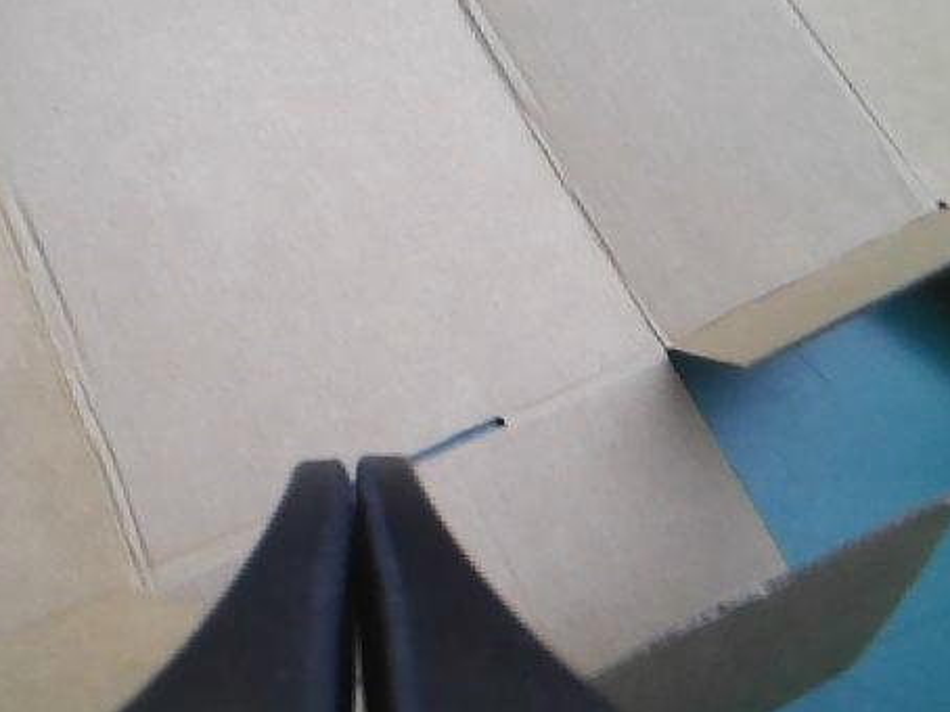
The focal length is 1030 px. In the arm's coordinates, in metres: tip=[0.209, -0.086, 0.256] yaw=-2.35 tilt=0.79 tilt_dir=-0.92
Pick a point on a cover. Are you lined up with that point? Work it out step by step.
Cover: pixel (823, 290)
Spot straight below the gripper: (264, 649)
Gap right in the image ≈ 0.170 m
Gap up in the image ≈ 0.099 m
Image right, in the arm's axes = (cos(yaw), sin(yaw)) = (cos(-2.35), sin(-2.35)) = (-0.703, -0.711)
Image up, in the arm's axes = (-sin(yaw), cos(yaw)) = (0.711, -0.703)
Move = gap right · image right + gap up · image up = 0.170 · (-0.703, -0.711) + 0.099 · (0.711, -0.703) = (-0.049, -0.190) m
New position = tip + move = (0.209, -0.086) + (-0.049, -0.190) = (0.160, -0.276) m
Length of the move = √((-0.049)² + (-0.190)²) = 0.196 m
Lined up (within 0.02 m)? 0.196 ≥ 0.02, so no
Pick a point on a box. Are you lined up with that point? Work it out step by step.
Box: pixel (268, 126)
Spot straight below the gripper: (264, 649)
Gap right in the image ≈ 0.000 m
Gap up in the image ≈ 0.169 m
Image right, in the arm's axes = (cos(yaw), sin(yaw)) = (cos(-2.35), sin(-2.35)) = (-0.703, -0.711)
Image up, in the arm's axes = (-sin(yaw), cos(yaw)) = (0.711, -0.703)
Move = gap right · image right + gap up · image up = 0.000 · (-0.703, -0.711) + 0.169 · (0.711, -0.703) = (0.120, -0.119) m
New position = tip + move = (0.209, -0.086) + (0.120, -0.119) = (0.329, -0.205) m
Length of the move = √(0.120² + (-0.119)²) = 0.169 m
Lined up (within 0.02 m)? 0.169 ≥ 0.02, so no
